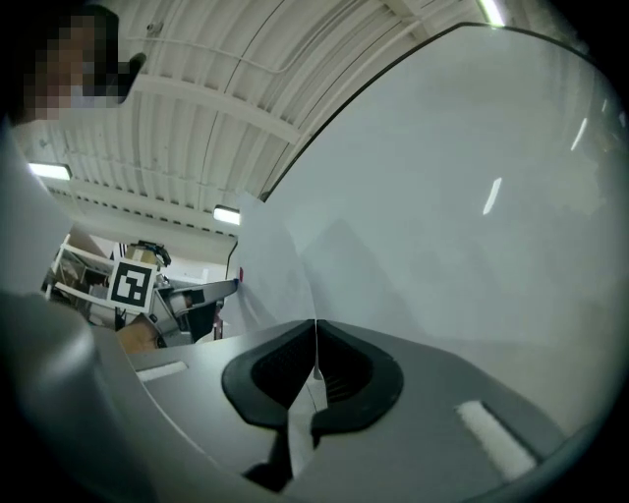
**Give the 3D distance separating the surface at <279, 164> and the surface at <386, 184>.
[A] 168 centimeters
[B] 91 centimeters**
[A]

**Less than 8 centimeters between the lens and the surface at <415, 240>?
[A] No
[B] Yes**
[A]

**need distance the surface at <338, 219> to the surface at <415, 240>
[A] 3 centimeters
[B] 10 centimeters
[C] 19 centimeters
[D] 5 centimeters**
[B]

**distance camera the surface at <386, 184>
[A] 14 centimeters
[B] 61 centimeters
[C] 30 centimeters
[D] 126 centimeters**
[A]

**Report the depth value at the surface at <200, 234>.
[A] 99 centimeters
[B] 213 centimeters
[C] 461 centimeters
[D] 46 centimeters**
[B]

